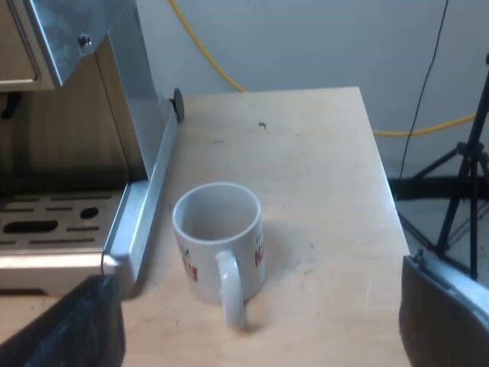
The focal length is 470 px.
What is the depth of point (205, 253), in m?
0.406
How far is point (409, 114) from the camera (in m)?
1.243
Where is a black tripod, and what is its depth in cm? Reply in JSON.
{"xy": [458, 183], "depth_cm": 126.3}
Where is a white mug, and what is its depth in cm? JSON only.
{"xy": [220, 248], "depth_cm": 40.1}
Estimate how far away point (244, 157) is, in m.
0.649
